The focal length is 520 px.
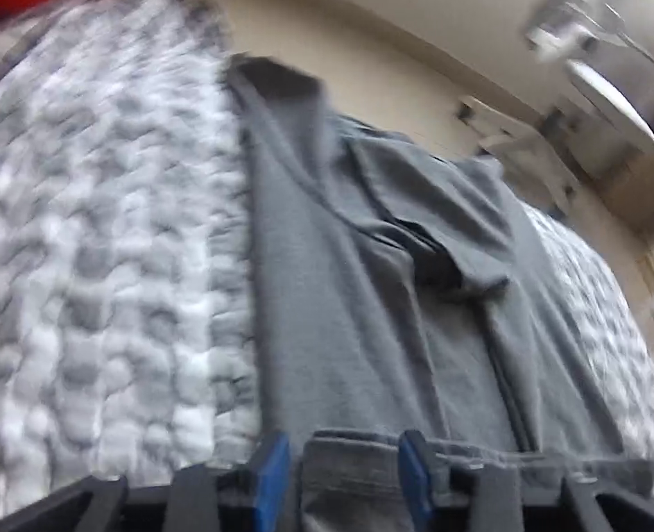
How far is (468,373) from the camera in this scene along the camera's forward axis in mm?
293

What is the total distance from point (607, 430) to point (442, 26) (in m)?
2.075

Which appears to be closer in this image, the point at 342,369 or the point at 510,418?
the point at 342,369

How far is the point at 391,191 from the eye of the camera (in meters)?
0.369

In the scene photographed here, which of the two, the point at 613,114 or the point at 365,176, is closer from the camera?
the point at 365,176

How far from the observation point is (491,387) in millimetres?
296

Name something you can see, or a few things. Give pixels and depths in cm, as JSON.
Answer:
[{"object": "grey-and-white quilted bed", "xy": [57, 262], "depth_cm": 20.9}, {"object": "grey cotton T-shirt", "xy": [383, 276], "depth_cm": 30.0}]

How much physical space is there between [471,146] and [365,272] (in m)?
1.582

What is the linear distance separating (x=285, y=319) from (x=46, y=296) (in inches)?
4.41

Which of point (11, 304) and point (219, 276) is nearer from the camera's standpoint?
point (11, 304)

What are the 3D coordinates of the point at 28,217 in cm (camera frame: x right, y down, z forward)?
(-14.1, -2.6, 21.6)

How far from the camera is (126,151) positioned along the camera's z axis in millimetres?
271

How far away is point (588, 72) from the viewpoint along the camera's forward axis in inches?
57.33

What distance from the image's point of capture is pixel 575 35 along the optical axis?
4.150 feet

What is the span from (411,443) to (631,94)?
2.456 meters

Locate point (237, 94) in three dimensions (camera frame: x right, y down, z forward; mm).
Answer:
(-66, -127, 365)

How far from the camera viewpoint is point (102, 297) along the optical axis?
0.209m

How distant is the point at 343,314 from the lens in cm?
27.2
